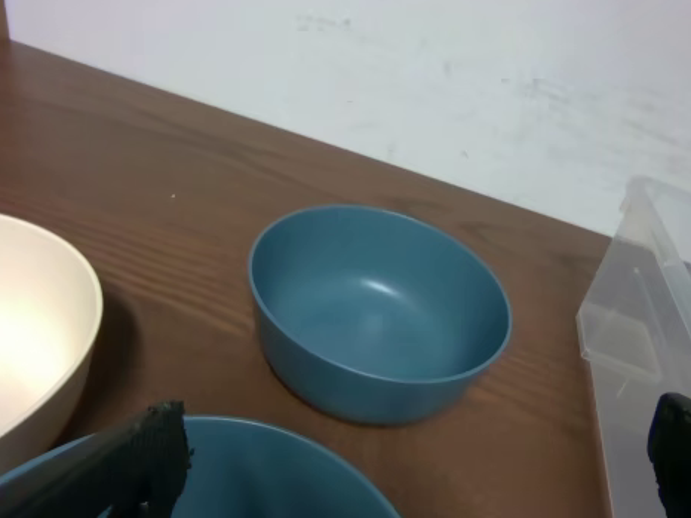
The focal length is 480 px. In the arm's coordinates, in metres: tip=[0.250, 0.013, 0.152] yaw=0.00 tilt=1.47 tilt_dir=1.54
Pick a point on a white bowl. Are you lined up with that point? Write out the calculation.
White bowl: at (15, 285)
Going straight down, the gripper lands: below the picture
Error right in the picture ~ -0.178 m
Error up in the picture ~ 0.145 m
Picture right, in the arm's axes = (cos(yaw), sin(yaw)) = (cos(0.00), sin(0.00)) = (1.000, 0.000)
Picture up, in the arm's axes = (-sin(yaw), cos(yaw)) = (0.000, 1.000)
Move = error right * picture right + error up * picture up = -0.178 * (1.000, 0.000) + 0.145 * (0.000, 1.000) = (-0.178, 0.145) m
New position = tip + move = (0.250, 0.013) + (-0.178, 0.145) = (0.072, 0.158) m
Distance to move = sqrt((-0.178)**2 + 0.145**2) = 0.230 m
Lined up (within 0.02 m)? 0.230 >= 0.02, so no
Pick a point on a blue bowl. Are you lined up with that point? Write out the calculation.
Blue bowl: at (384, 310)
Going straight down, the gripper lands: below the picture
Error right in the picture ~ 0.033 m
Error up in the picture ~ 0.228 m
Picture right, in the arm's axes = (cos(yaw), sin(yaw)) = (cos(0.00), sin(0.00)) = (1.000, 0.000)
Picture up, in the arm's axes = (-sin(yaw), cos(yaw)) = (0.000, 1.000)
Move = error right * picture right + error up * picture up = 0.033 * (1.000, 0.000) + 0.228 * (0.000, 1.000) = (0.033, 0.228) m
New position = tip + move = (0.250, 0.013) + (0.033, 0.228) = (0.283, 0.241) m
Distance to move = sqrt(0.033**2 + 0.228**2) = 0.230 m
Lined up (within 0.02 m)? 0.230 >= 0.02, so no
